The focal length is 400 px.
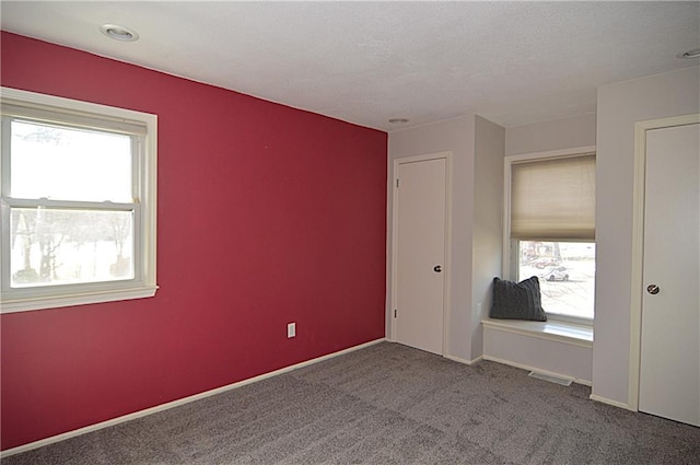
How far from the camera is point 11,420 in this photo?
7.50 feet

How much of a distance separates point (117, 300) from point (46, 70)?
1.45 metres

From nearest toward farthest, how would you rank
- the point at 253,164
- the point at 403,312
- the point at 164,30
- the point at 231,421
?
the point at 164,30 < the point at 231,421 < the point at 253,164 < the point at 403,312

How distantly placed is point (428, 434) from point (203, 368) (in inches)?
67.7

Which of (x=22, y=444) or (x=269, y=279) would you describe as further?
(x=269, y=279)

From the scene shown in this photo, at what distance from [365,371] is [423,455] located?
1.35 m

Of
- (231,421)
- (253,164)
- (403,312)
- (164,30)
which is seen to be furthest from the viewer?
(403,312)

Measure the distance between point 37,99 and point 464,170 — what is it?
3.33m

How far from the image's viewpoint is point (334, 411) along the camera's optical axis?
9.42 feet

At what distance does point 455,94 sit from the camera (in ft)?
10.7

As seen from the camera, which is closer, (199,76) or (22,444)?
(22,444)

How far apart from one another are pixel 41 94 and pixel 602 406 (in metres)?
4.28

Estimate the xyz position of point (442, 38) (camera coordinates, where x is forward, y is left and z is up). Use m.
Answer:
(2.27, -0.52, 1.09)

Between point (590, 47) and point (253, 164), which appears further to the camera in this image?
point (253, 164)

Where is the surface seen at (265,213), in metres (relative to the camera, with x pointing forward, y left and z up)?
(3.45, 0.73, 0.16)

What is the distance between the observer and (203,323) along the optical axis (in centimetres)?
309

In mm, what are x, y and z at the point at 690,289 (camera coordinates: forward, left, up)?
(2688, -2273, -379)

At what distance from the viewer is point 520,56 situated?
2.50 meters

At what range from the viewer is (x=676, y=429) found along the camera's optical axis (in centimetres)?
266

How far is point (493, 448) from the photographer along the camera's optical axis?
2.43 m

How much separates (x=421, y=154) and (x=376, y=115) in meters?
0.70

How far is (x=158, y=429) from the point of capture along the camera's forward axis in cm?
260

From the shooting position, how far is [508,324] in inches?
154
